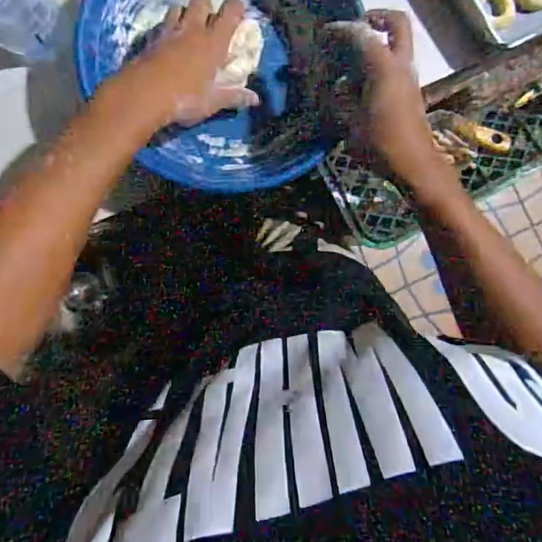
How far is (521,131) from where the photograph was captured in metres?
0.741

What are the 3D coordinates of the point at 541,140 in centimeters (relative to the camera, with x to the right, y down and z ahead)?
(40.3, -19.8, 73.9)

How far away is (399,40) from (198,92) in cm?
17.8

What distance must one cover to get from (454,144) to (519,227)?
0.915m

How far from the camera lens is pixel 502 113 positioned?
0.734 m

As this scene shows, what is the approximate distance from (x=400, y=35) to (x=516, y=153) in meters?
0.408

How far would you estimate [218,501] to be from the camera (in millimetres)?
256

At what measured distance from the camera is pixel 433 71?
0.541 meters

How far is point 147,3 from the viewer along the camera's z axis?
476 millimetres

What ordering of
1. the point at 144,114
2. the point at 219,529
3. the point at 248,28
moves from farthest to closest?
the point at 248,28
the point at 144,114
the point at 219,529

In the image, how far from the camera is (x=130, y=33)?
481mm

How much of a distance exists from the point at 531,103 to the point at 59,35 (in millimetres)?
652

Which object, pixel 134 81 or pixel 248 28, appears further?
pixel 248 28

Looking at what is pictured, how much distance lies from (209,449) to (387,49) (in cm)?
33.5

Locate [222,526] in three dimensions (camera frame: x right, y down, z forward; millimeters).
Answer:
(-21, 109, 245)

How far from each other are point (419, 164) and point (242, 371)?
221 millimetres

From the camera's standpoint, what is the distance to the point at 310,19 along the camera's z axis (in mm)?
490

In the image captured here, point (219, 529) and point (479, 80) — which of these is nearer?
point (219, 529)

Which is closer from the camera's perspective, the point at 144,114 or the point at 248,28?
the point at 144,114

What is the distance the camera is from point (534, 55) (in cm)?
63.0

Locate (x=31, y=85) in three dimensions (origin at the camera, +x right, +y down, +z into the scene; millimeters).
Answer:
(-241, -188, 488)

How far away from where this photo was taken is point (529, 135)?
0.741m

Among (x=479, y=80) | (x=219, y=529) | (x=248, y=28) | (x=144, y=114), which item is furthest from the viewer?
(x=479, y=80)
